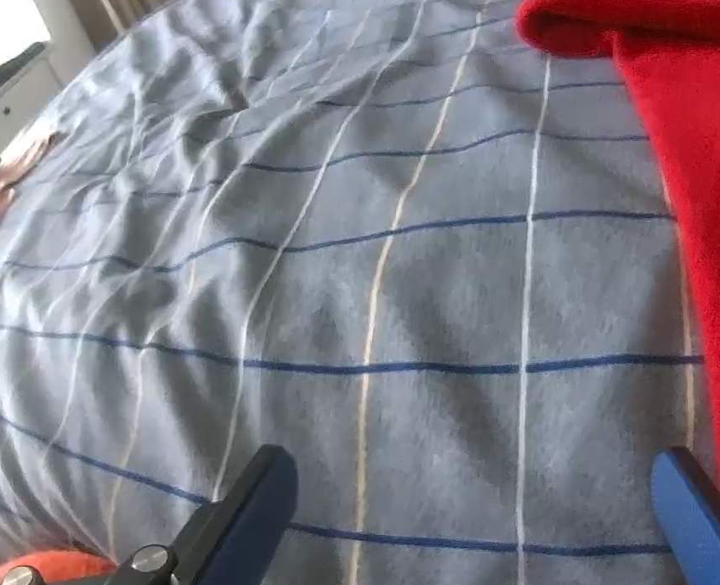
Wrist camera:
(1) Straight-line distance, the grey bedspread at (327,279) to the spot at pixel (102,15)?
Solution: Approximately 246.9 cm.
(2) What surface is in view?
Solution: A bed with checked bedding
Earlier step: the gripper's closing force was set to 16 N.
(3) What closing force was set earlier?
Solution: The closing force was set to 16 N.
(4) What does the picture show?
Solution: An open gripper with blue-padded fingers is over grey bedding with blue, white and tan lines, with a red cloth lying at the right.
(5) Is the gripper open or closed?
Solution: Wide open
